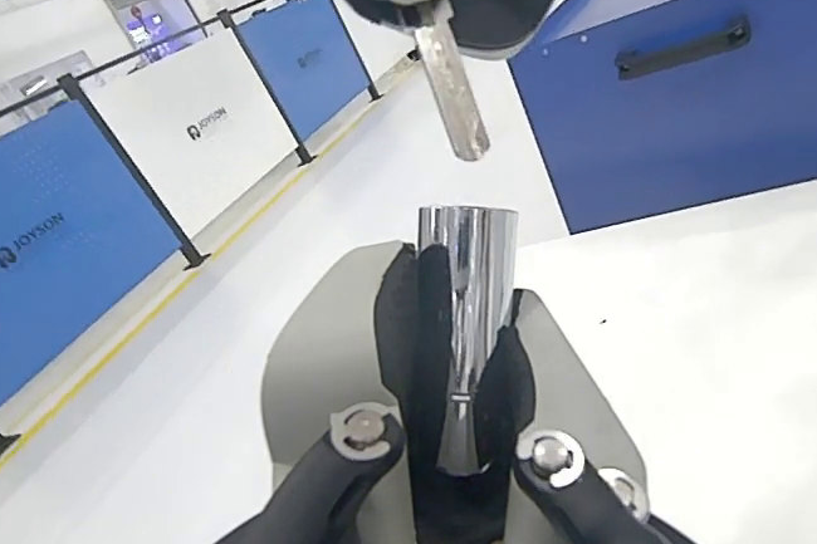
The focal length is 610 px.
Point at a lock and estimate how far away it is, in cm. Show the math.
Location: (466, 248)
Edge pixels: (466, 206), (466, 476)
Apparent span = 476 - 206 = 270 px
True span ≈ 5.1 cm
Distance from the camera = focal length · true span / apparent span = 610 · 5.1 / 270 = 11.5 cm
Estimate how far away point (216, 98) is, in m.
3.983
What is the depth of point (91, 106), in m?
3.159
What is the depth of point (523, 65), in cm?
73.8
